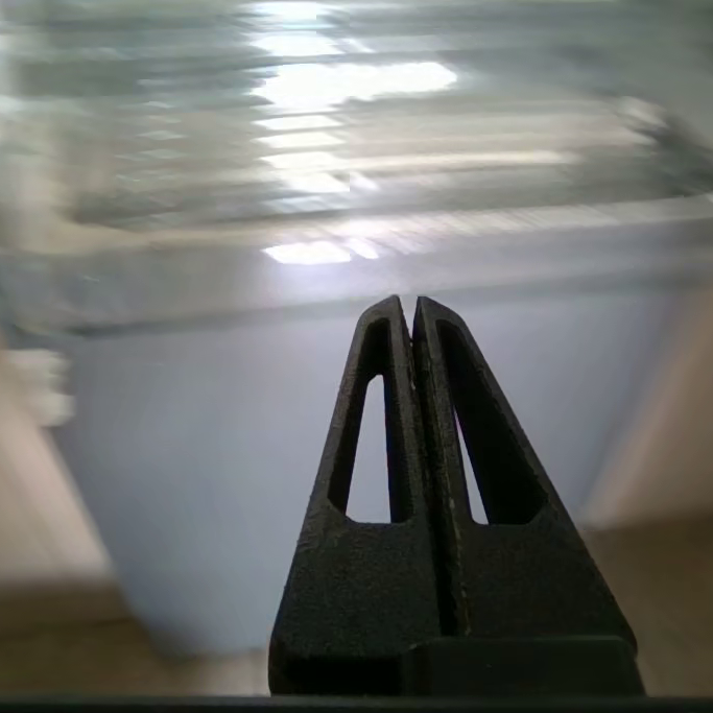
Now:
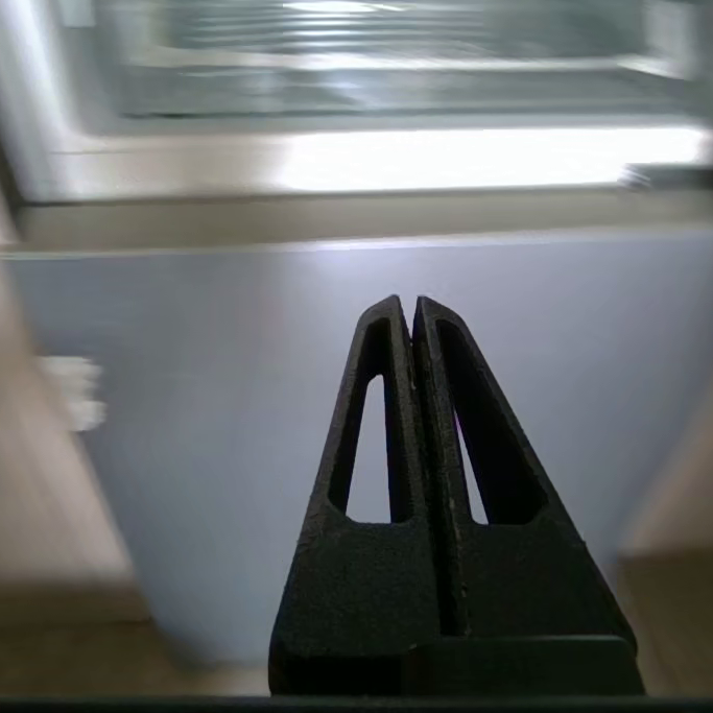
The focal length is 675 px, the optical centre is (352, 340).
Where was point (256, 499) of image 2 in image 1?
[230, 488]
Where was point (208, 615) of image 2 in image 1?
[188, 607]
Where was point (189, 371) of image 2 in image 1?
[158, 361]
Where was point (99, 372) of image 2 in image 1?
[68, 365]
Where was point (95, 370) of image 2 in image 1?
[63, 363]
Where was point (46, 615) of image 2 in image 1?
[25, 617]
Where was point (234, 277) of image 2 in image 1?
[199, 266]
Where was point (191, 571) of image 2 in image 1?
[169, 563]
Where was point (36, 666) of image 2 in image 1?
[16, 669]
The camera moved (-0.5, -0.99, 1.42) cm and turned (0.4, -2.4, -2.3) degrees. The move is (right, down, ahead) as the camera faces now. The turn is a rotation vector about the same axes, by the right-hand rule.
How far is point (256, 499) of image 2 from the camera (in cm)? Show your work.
Match in image 1: (230, 488)
Lens distortion: small
With the camera's turn undone = (230, 488) rotated by (-0.4, 2.4, 2.3) degrees = (253, 487)
Parallax in y = 487 − 499 = -12 px
Pixels from centre = 487 − 340 = 147 px
Depth = (focal length × move down − pixels from centre × move ahead) / parallax = (675 × (-0.99) − 147 × 1.42) / (-12) = (-668.25 − 208.74) / (-12) = -876.99 / (-12) = 73.1 cm
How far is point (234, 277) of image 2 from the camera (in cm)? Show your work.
Match in image 1: (199, 266)
Lens distortion: small
With the camera's turn undone = (199, 266) rotated by (-0.4, 2.4, 2.3) degrees = (232, 266)
Parallax in y = 266 − 277 = -11 px
Pixels from centre = 266 − 340 = -74 px
Depth = (focal length × move down − pixels from centre × move ahead) / parallax = (675 × (-0.99) − (-74) × 1.42) / (-11) = (-668.25 − (-105.08)) / (-11) = -563.17 / (-11) = 51.2 cm
